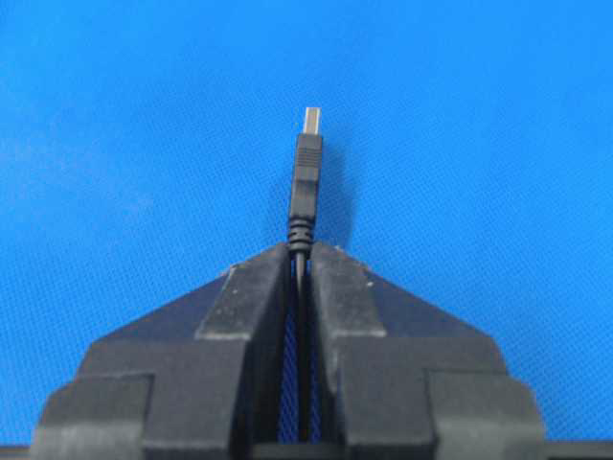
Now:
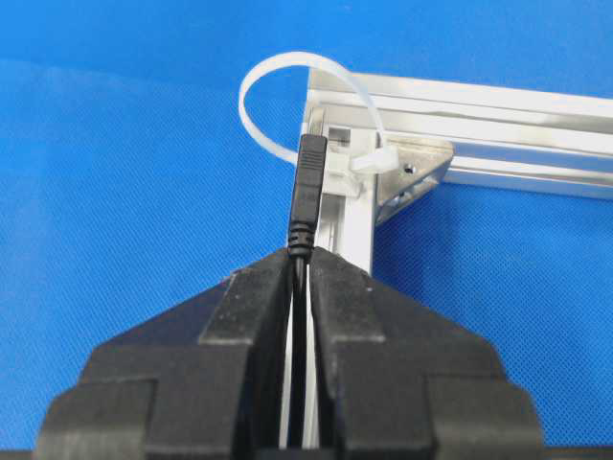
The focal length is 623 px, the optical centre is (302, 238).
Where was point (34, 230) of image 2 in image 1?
[414, 19]
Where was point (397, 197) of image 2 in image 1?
out of view
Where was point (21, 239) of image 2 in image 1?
[401, 25]
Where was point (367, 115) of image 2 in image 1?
out of view
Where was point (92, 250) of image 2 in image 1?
[478, 45]
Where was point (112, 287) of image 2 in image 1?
[504, 82]
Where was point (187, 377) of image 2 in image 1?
on the gripper
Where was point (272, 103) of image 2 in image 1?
out of view
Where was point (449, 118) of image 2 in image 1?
out of view
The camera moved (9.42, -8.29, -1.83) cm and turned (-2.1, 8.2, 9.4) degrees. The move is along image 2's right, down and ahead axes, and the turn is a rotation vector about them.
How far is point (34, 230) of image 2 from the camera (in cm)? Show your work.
Match in image 1: (414, 19)
Lens distortion: small
With the camera's turn undone = (414, 19) rotated by (2.1, -8.2, -9.4) degrees = (286, -12)
Parallax in x = 286 − 34 = 252 px
Pixels from centre = 286 − 302 = -16 px
Depth = (focal length × move right − pixels from centre × move ahead) ÷ parallax = (623 × 9.42 − (-16) × (-1.83)) ÷ 252 = (5868.66 − 29.28) ÷ 252 = 5839.38 ÷ 252 = 23.2 cm
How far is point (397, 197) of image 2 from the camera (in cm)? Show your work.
Match in image 1: out of view, so can't triangulate
Depth ≈ 22.2 cm
